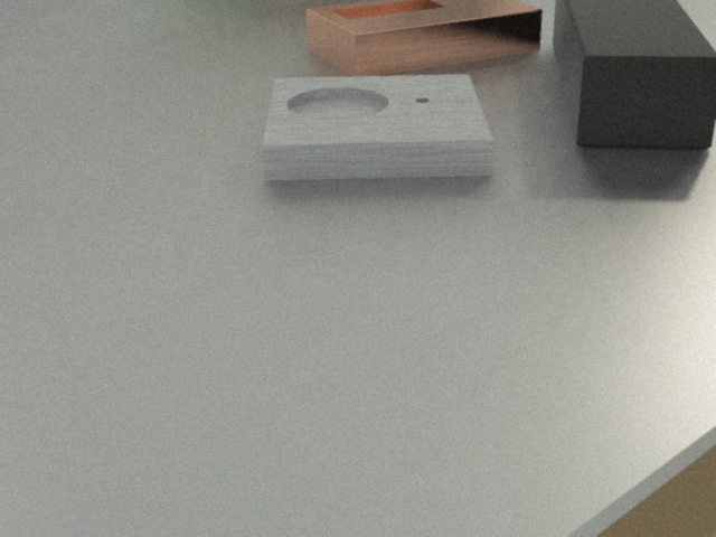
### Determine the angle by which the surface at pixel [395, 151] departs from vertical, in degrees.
About 0°

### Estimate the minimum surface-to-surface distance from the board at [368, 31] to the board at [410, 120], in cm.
About 4cm

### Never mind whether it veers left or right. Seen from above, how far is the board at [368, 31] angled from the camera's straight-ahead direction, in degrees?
About 66°

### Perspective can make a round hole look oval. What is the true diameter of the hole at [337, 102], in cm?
About 3cm

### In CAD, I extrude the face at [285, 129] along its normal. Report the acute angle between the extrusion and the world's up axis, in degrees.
About 0°

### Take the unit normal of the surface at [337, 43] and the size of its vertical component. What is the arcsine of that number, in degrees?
About 0°

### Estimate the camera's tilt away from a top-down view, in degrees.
About 63°

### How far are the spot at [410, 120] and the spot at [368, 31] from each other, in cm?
About 9cm

